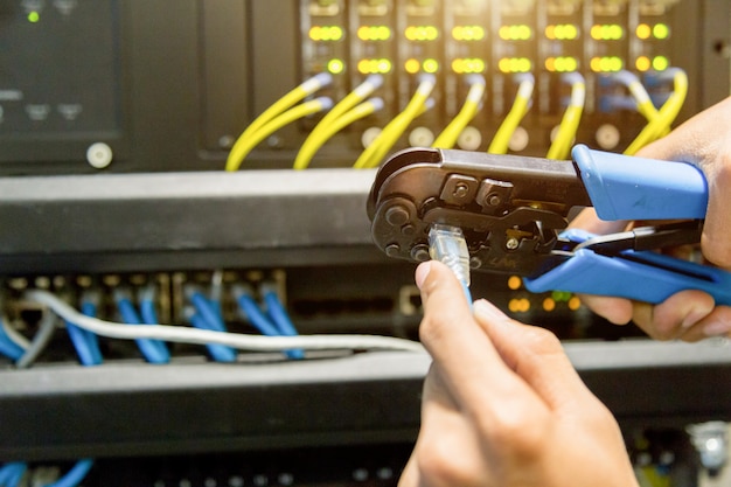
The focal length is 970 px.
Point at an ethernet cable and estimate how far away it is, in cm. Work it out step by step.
Pixel: (220, 335)
Endpoints: (23, 293), (423, 349)
Apparent span = sqrt((423 - 23)^2 + (349 - 293)^2) = 404 px
True span ≈ 18.4 cm
Depth = focal length * true span / apparent span = 970 * 18.4 / 404 = 44.2 cm
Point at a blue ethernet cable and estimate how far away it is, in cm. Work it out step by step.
Pixel: (280, 318)
Endpoints: (265, 286), (299, 357)
Apparent span = sqrt((299 - 265)^2 + (357 - 286)^2) = 79 px
True span ≈ 3.8 cm
Depth = focal length * true span / apparent span = 970 * 3.8 / 79 = 46.7 cm
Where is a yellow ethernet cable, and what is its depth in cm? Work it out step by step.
Pixel: (276, 112)
Endpoints: (225, 164), (328, 72)
Apparent span = sqrt((328 - 225)^2 + (164 - 72)^2) = 138 px
True span ≈ 6.6 cm
Depth = focal length * true span / apparent span = 970 * 6.6 / 138 = 46.4 cm
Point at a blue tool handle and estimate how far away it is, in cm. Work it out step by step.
Pixel: (641, 186)
Endpoints: (580, 172), (707, 200)
Apparent span = sqrt((707 - 580)^2 + (200 - 172)^2) = 130 px
True span ≈ 5.1 cm
Depth = focal length * true span / apparent span = 970 * 5.1 / 130 = 38.1 cm
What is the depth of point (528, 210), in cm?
38.8
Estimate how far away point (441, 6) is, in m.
0.490
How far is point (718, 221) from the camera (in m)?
0.389
